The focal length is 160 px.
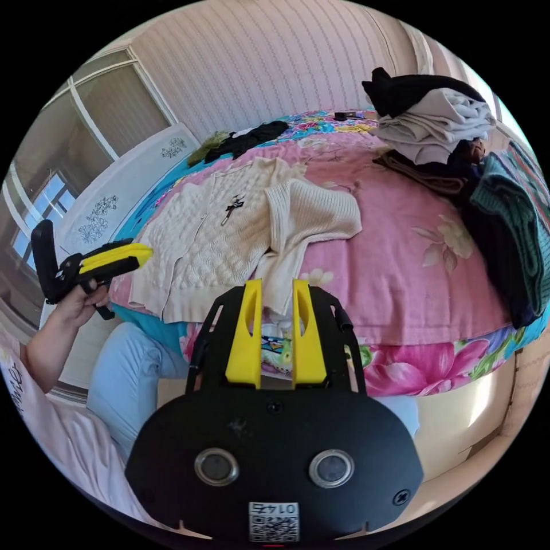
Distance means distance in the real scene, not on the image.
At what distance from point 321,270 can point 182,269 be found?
29.9cm

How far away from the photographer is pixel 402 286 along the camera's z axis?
17.9cm

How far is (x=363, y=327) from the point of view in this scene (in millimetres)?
191

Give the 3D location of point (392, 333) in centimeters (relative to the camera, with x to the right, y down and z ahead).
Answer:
(15.1, 6.7, 17.1)

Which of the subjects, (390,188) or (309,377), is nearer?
(309,377)

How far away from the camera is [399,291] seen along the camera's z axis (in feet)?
0.587

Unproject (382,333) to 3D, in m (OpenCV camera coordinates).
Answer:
(0.141, 0.068, 0.179)

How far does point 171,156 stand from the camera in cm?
117.6

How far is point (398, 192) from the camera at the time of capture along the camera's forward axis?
10.34 inches

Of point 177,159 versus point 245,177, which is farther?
point 177,159

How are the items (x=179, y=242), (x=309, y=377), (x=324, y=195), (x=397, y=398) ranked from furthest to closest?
(x=179, y=242) → (x=324, y=195) → (x=397, y=398) → (x=309, y=377)

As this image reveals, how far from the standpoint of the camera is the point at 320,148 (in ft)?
1.478

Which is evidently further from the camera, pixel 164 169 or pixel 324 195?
pixel 164 169

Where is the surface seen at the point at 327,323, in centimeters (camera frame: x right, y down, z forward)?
(2.7, 2.2, 8.1)

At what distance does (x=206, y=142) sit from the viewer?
1041 mm

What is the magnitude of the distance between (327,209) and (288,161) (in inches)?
15.20

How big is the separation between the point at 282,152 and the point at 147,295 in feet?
2.229

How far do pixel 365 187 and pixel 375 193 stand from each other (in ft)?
0.095

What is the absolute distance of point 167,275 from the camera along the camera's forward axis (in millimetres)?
345

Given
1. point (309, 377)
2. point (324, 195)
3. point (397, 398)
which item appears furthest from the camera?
point (324, 195)

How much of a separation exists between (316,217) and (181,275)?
0.991 ft

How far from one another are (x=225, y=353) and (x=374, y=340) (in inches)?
7.85

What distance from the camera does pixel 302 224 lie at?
0.256m
